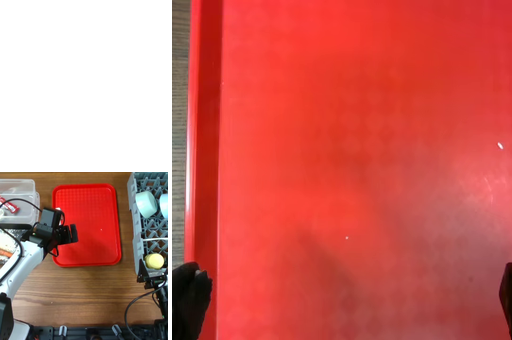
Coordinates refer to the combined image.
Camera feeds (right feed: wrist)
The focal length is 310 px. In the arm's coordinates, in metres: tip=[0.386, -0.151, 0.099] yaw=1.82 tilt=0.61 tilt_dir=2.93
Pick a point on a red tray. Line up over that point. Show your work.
Red tray: pixel (289, 113)
Where the gripper would land: (304, 236)
Error right in the picture ≈ -0.012 m
Error up in the picture ≈ 0.078 m
Picture right, in the arm's axes = (cos(yaw), sin(yaw)) = (cos(1.82), sin(1.82)) = (-0.247, 0.969)
Picture up, in the arm's axes = (-sin(yaw), cos(yaw)) = (-0.969, -0.247)
Move = error right × picture right + error up × picture up = -0.012 × (-0.247, 0.969) + 0.078 × (-0.969, -0.247) = (-0.073, -0.031) m
Goal = tip + move = (0.386, -0.151) + (-0.073, -0.031) = (0.313, -0.182) m
Length of the move = √((-0.073)² + (-0.031)²) = 0.079 m
Lined up to begin with (within 0.02 m)? 0.079 ≥ 0.02, so no
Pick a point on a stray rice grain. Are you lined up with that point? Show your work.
Stray rice grain: pixel (501, 145)
Where the gripper would land: (304, 236)
Error right in the picture ≈ 0.155 m
Error up in the picture ≈ 0.068 m
Picture right, in the arm's axes = (cos(yaw), sin(yaw)) = (cos(1.82), sin(1.82)) = (-0.247, 0.969)
Picture up, in the arm's axes = (-sin(yaw), cos(yaw)) = (-0.969, -0.247)
Move = error right × picture right + error up × picture up = 0.155 × (-0.247, 0.969) + 0.068 × (-0.969, -0.247) = (-0.104, 0.133) m
Goal = tip + move = (0.386, -0.151) + (-0.104, 0.133) = (0.282, -0.018) m
Length of the move = √((-0.104)² + 0.133²) = 0.169 m
Lined up (within 0.02 m)? 0.169 ≥ 0.02, so no
